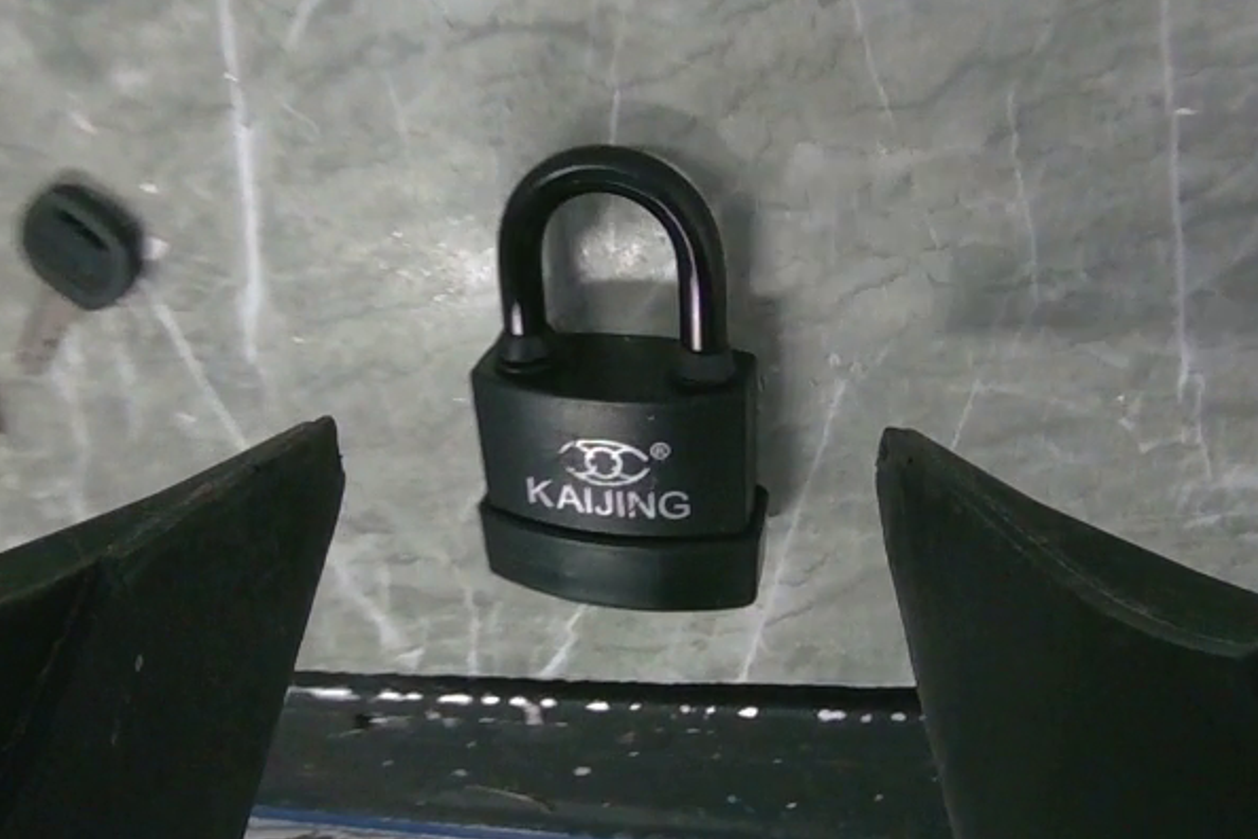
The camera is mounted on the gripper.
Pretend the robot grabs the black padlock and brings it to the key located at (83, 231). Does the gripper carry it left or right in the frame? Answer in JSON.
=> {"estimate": "left"}
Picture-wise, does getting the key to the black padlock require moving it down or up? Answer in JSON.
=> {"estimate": "down"}
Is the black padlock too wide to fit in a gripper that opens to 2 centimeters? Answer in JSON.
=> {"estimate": true}
